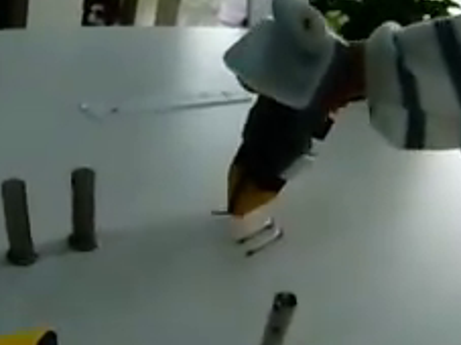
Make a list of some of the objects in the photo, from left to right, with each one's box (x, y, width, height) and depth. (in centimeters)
- dark gray cylinder: [0, 179, 37, 87], 27.4 cm
- dark gray cylinder: [69, 168, 28, 84], 31.0 cm

